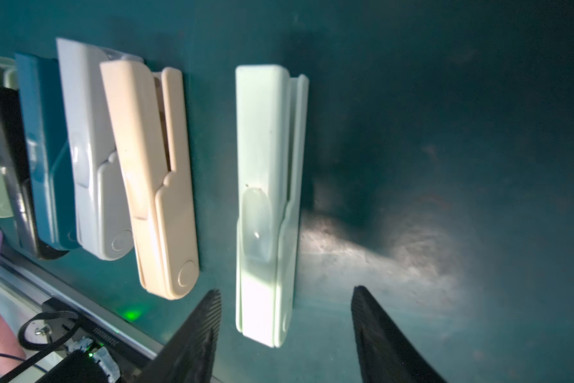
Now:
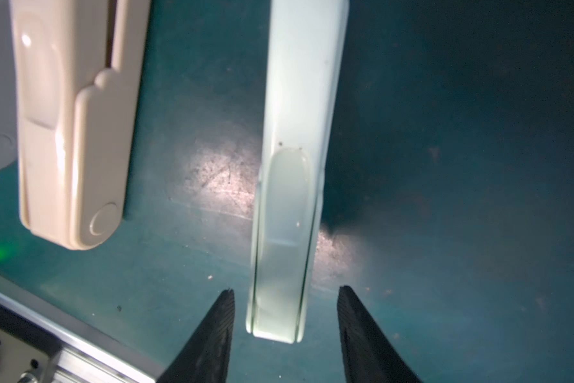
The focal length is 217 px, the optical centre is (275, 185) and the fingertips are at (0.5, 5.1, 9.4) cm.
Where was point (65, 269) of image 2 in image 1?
[173, 318]
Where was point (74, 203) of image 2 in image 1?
[165, 264]
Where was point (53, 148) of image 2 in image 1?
[149, 231]
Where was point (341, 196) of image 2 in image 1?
[358, 214]
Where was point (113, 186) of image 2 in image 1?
[188, 247]
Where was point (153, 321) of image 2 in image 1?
[239, 357]
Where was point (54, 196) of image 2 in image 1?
[154, 262]
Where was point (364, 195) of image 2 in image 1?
[378, 207]
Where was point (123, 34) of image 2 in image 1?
[173, 147]
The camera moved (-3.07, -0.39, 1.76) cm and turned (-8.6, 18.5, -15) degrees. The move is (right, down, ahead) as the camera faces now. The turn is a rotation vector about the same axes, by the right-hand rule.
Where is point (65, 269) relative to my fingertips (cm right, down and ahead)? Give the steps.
Match in image 1: (173, 318)
Lens distortion: small
With the camera's turn undone = (173, 318) rotated by (8.6, -18.5, 15) degrees = (46, 260)
Shift in x = 46 - 65 = -19 px
Pixels from centre = 46 - 275 = -229 px
Depth = (focal length * move right - pixels from centre * move ahead) / shift = (217 * (-3.07) - (-229) * 1.76) / (-19) = (-666.19 - (-403.04)) / (-19) = -263.15 / (-19) = 13.8 cm
Right of the camera ≈ -13.4 cm
Down from the camera ≈ 5.0 cm
Offset = (right, down, depth) - fingertips = (-13.4, 5.0, 13.8) - (0.5, 5.1, 9.4) = (-13.9, -0.1, 4.4) cm
Between the fingers? no
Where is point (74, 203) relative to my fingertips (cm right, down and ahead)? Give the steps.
Match in image 1: (165, 264)
Lens distortion: small
With the camera's turn undone = (165, 264) rotated by (8.6, -18.5, 15) degrees = (44, 197)
Shift in x = 44 - 74 = -30 px
Pixels from centre = 44 - 275 = -231 px
Depth = (focal length * move right - pixels from centre * move ahead) / shift = (217 * (-3.07) - (-231) * 1.76) / (-30) = (-666.19 - (-406.56)) / (-30) = -259.63 / (-30) = 8.7 cm
Right of the camera = (x - centre x) * depth / focal length = (74 - 275) * 8.7 / 217 = -8.1 cm
Down from the camera = (y - centre y) * depth / focal length = (203 - 185) * 8.7 / 217 = 0.7 cm
Offset = (right, down, depth) - fingertips = (-8.1, 0.7, 8.7) - (0.5, 5.1, 9.4) = (-8.6, -4.4, -0.7) cm
Between the fingers? no
